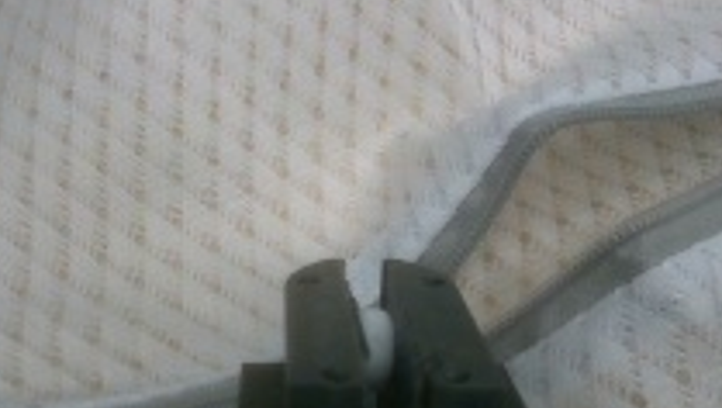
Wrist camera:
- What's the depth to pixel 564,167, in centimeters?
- 13.6 cm
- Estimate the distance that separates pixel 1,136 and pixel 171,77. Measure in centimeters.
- 3.3 cm
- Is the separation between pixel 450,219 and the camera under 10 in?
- yes
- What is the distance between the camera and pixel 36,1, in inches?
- 5.6 in
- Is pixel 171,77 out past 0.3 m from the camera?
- no
